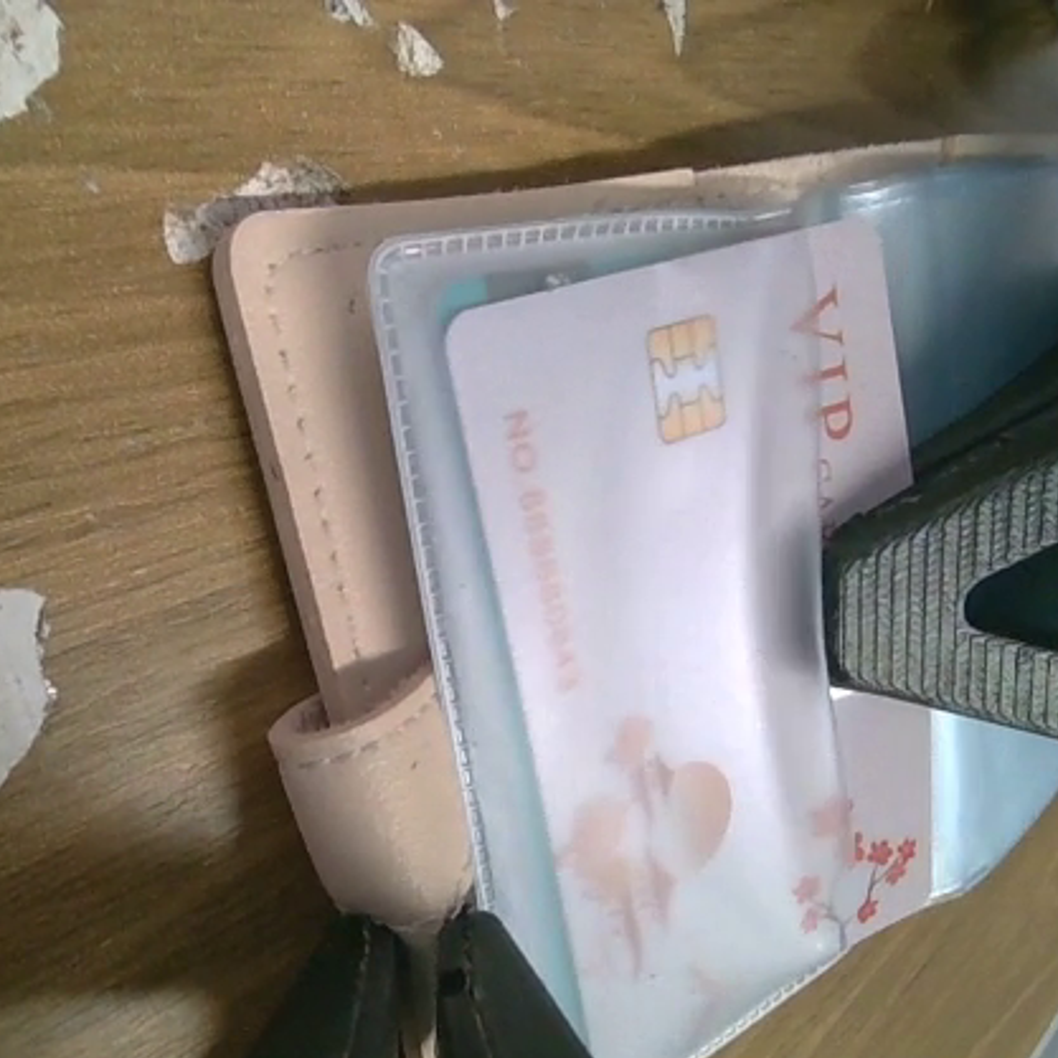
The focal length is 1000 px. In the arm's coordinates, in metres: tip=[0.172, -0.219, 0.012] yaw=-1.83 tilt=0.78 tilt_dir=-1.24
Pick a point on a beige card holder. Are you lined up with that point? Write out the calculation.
Beige card holder: pixel (369, 759)
Going straight down, the gripper lands at: (415, 976)
Gap right in the image ≈ -0.009 m
Gap up in the image ≈ 0.022 m
Image right, in the arm's axes = (cos(yaw), sin(yaw)) = (cos(-1.83), sin(-1.83)) = (-0.256, -0.967)
Image up, in the arm's axes = (-sin(yaw), cos(yaw)) = (0.967, -0.256)
Move = gap right × image right + gap up × image up = -0.009 × (-0.256, -0.967) + 0.022 × (0.967, -0.256) = (0.024, 0.003) m
Goal = tip + move = (0.172, -0.219) + (0.024, 0.003) = (0.196, -0.216) m
Length of the move = √(0.024² + 0.003²) = 0.024 m
Lined up (within 0.02 m)? 0.024 ≥ 0.02, so no
